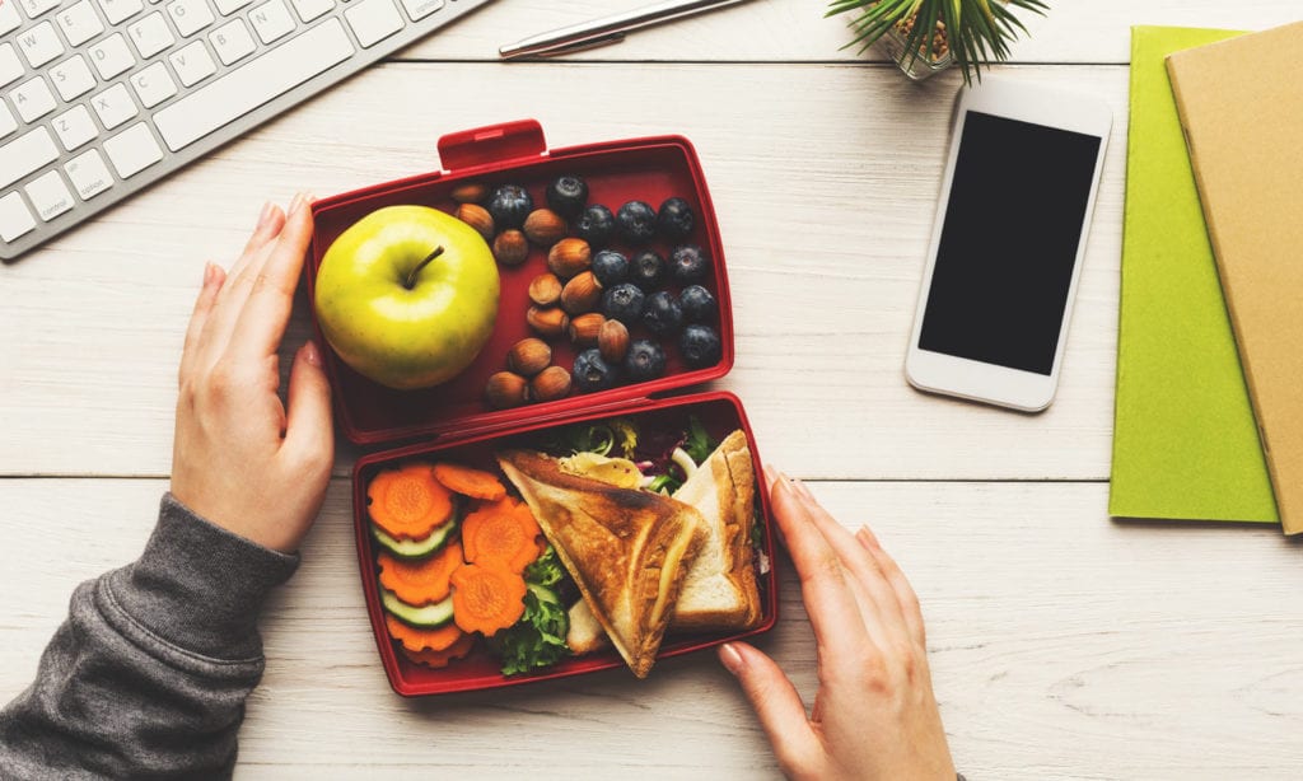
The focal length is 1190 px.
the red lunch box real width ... 0.18 m
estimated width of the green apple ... 0.07 m
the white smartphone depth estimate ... 0.52 m
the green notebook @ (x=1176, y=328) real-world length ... 0.22 m
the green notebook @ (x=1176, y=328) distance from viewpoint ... 0.52 m
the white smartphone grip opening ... 0.06 m
